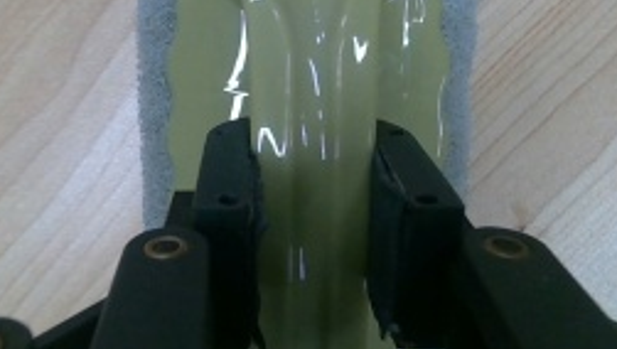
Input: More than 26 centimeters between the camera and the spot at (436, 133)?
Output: nope
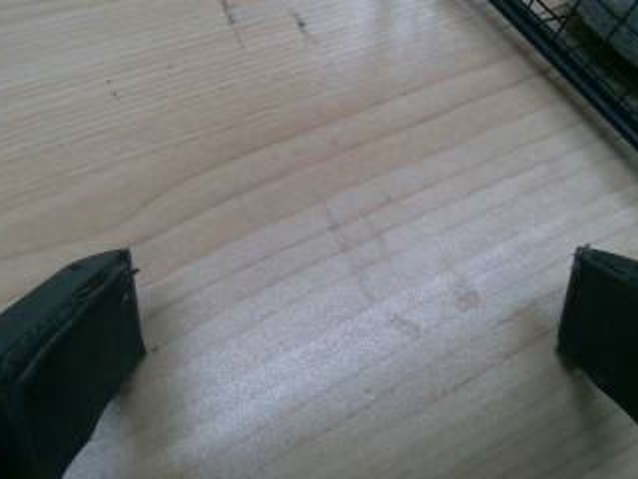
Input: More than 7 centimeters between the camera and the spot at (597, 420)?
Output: yep
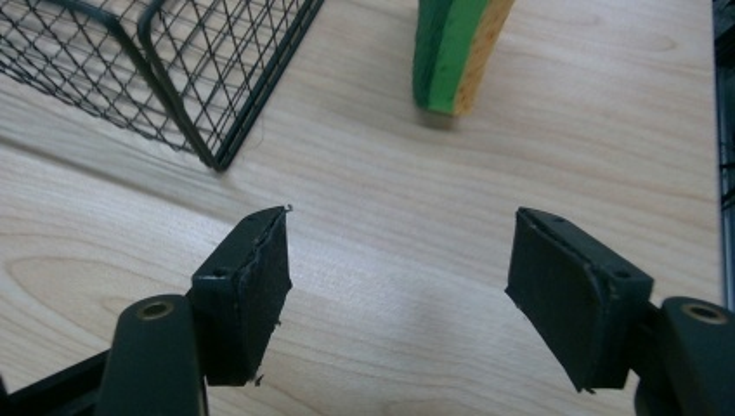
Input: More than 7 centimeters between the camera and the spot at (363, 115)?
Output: yep
